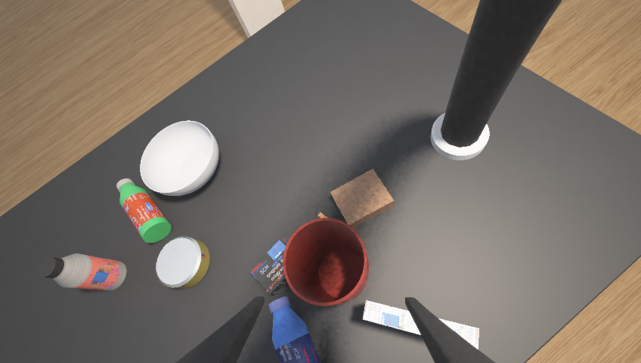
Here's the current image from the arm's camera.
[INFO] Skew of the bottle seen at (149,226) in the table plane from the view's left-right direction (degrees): 46
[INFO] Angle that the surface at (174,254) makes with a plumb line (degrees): 90
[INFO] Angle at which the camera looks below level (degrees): 64
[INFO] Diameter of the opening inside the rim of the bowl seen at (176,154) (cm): 14.9
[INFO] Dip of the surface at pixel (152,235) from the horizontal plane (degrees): 90
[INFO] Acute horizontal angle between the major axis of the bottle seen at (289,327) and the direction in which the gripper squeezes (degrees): 64
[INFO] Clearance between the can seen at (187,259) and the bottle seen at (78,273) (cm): 8.6
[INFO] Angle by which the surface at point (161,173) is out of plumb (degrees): 43
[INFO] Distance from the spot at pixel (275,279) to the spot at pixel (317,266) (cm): 7.0
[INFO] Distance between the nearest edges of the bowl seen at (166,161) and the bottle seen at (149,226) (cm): 2.5
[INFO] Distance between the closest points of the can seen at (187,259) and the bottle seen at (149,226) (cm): 3.6
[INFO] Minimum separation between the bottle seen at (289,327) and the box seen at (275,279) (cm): 1.5
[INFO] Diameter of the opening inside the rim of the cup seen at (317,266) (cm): 9.1
